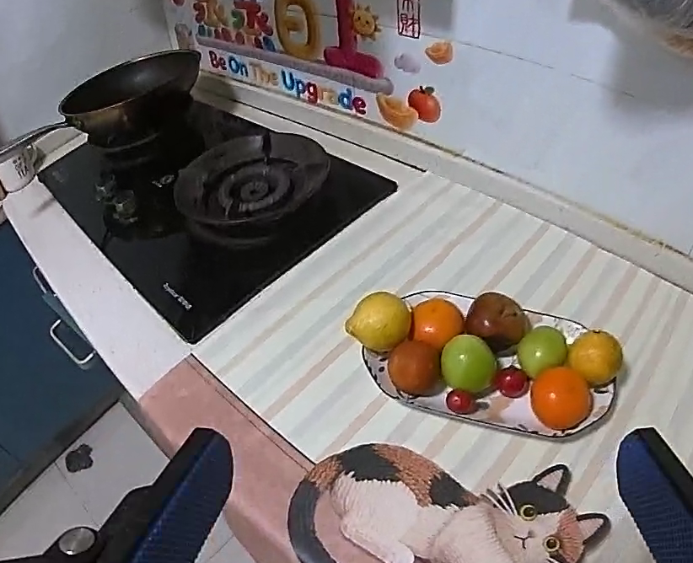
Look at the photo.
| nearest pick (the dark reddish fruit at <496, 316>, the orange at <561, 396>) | the orange |
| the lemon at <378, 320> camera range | 0.519 m |
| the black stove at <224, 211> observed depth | 0.769 m |
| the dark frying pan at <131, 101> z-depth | 0.846 m |
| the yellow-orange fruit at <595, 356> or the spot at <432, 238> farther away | the spot at <432, 238> |
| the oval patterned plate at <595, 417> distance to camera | 0.461 m |
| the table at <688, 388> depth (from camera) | 0.491 m |
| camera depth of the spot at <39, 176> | 0.997 m |
